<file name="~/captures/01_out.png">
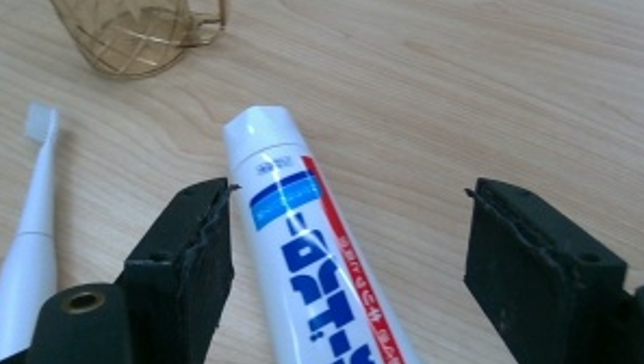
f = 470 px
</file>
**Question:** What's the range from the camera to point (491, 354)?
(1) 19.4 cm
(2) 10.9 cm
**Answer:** 1

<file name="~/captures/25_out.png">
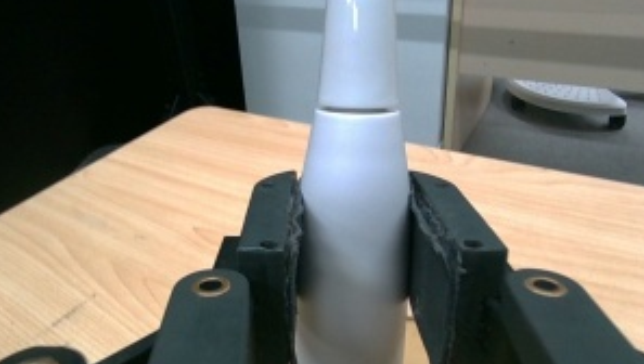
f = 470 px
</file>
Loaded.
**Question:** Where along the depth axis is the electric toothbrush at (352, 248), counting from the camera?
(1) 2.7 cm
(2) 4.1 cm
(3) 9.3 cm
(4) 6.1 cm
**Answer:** 3

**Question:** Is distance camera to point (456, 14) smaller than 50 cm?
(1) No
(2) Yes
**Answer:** 1

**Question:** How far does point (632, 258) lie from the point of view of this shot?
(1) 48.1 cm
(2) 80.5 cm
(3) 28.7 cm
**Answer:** 3

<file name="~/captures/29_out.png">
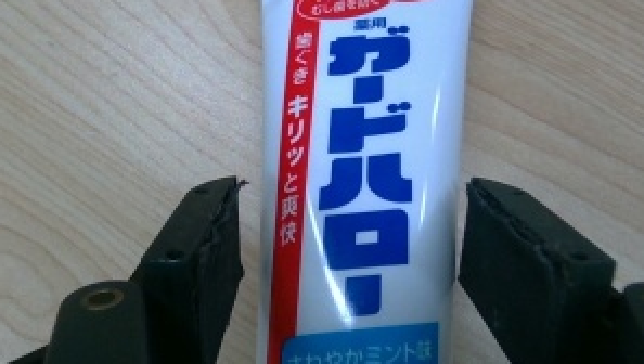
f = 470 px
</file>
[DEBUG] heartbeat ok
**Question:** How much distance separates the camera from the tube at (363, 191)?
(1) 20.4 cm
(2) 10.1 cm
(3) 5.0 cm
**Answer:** 2

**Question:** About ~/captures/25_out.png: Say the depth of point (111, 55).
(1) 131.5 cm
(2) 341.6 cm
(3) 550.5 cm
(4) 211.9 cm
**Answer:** 1

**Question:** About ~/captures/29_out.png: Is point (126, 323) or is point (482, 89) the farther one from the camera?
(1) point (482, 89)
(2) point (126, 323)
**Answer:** 1

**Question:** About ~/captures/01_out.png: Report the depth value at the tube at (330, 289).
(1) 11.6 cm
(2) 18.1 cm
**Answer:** 2

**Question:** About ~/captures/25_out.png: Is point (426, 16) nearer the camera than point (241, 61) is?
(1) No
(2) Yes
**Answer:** 2

